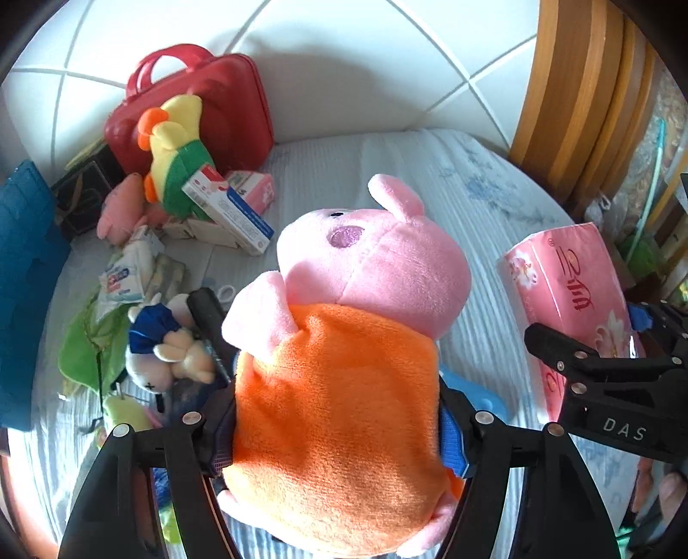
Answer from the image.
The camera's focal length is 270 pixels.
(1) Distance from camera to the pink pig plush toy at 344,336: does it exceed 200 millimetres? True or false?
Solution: false
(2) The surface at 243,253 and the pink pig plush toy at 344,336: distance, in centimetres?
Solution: 28.1 centimetres
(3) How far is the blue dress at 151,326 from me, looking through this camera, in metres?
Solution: 0.199 metres
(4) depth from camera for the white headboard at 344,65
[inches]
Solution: 14.5 inches
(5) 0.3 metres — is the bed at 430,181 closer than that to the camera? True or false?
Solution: false
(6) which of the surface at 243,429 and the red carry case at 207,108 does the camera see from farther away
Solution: the red carry case at 207,108
